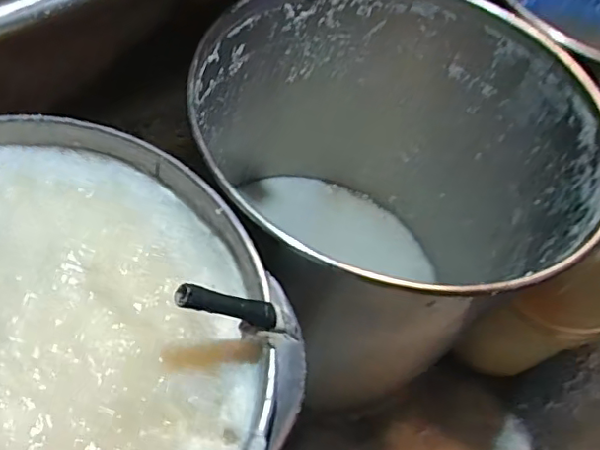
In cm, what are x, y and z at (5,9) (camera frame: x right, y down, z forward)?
(-48.9, -36.1, 88.7)

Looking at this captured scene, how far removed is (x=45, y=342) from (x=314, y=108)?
3.589 feet

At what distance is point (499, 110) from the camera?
149.4 cm

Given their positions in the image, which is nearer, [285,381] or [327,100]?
[285,381]

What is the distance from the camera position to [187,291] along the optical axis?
29.50 inches

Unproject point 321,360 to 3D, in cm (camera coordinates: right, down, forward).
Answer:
(3.9, 32.5, 141.2)

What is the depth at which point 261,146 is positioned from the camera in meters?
1.77

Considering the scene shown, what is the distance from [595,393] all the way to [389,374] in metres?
0.68

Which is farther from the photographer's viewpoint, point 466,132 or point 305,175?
point 305,175

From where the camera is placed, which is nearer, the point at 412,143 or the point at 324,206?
the point at 412,143

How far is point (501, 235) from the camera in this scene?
1.51m

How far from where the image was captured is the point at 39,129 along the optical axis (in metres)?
0.96

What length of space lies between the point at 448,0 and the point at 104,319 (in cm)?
103.9

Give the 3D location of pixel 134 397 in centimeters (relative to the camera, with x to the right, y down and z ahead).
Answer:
(-24.1, 25.1, 80.1)

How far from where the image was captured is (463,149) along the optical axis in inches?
63.25

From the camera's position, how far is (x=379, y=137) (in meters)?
1.76

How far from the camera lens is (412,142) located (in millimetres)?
1725

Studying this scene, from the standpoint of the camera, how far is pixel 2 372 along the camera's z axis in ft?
2.52

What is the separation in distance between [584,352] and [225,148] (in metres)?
1.22

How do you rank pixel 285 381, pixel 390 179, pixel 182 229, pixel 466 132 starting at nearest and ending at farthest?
pixel 285 381
pixel 182 229
pixel 466 132
pixel 390 179

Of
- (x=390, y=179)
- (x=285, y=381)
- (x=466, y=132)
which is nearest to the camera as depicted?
(x=285, y=381)

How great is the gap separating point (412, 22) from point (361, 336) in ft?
2.42

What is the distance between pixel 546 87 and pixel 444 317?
21.05 inches
